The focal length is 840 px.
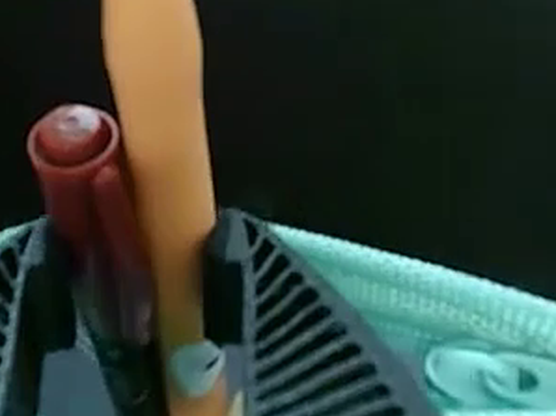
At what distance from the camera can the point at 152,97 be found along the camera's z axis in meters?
0.116

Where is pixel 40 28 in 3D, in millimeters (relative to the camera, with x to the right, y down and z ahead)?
(-146, -110, 499)

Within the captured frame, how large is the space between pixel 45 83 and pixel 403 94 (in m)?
0.204

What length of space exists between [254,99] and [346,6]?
7.4 cm

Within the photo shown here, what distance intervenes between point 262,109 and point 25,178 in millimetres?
132

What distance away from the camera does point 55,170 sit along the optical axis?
0.395 feet

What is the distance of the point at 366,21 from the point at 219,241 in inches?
13.31

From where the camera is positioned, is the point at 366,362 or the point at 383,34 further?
the point at 383,34

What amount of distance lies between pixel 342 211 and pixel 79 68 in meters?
0.185

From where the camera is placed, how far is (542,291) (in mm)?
358

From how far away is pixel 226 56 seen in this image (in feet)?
1.504

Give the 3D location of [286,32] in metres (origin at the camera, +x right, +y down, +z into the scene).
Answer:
(0.005, -0.096, 0.457)

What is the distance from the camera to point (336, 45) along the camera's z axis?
1.458 ft

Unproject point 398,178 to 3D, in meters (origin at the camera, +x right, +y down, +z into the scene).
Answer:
(0.055, -0.014, 0.396)

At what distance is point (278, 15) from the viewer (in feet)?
1.523

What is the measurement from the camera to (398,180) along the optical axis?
15.58 inches

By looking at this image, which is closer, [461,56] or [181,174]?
[181,174]

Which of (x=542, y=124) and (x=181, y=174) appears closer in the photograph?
(x=181, y=174)

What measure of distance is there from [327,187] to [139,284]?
0.268 m

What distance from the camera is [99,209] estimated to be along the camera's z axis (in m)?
0.125

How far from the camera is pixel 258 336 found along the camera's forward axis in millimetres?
110
